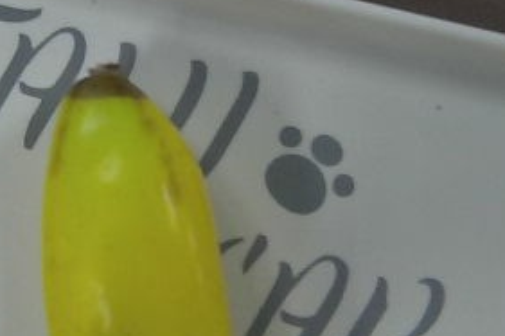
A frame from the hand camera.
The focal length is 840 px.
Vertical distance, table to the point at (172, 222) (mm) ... 34
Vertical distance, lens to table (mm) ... 190
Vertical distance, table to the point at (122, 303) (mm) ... 36
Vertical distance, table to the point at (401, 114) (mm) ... 0
